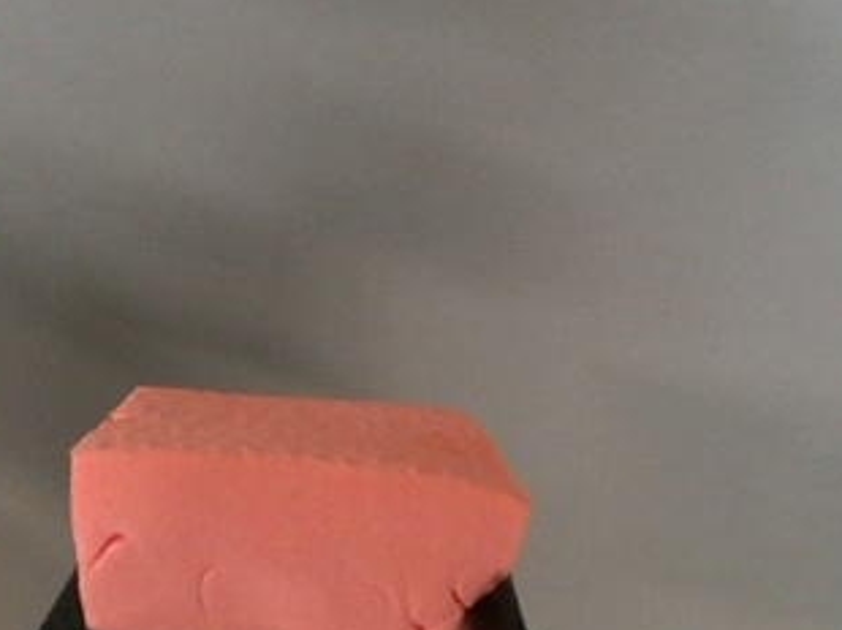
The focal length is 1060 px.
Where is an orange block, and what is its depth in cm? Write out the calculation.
Pixel: (286, 552)
Opposite edges: (90, 625), (460, 625)
Span in pixels = 460 − 90 = 370 px
Real span ≈ 4.7 cm
Depth = focal length × real span ÷ span in pixels = 1060 × 4.7 ÷ 370 = 13.5 cm
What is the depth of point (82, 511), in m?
0.13
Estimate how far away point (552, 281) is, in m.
0.30
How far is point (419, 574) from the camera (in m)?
0.13
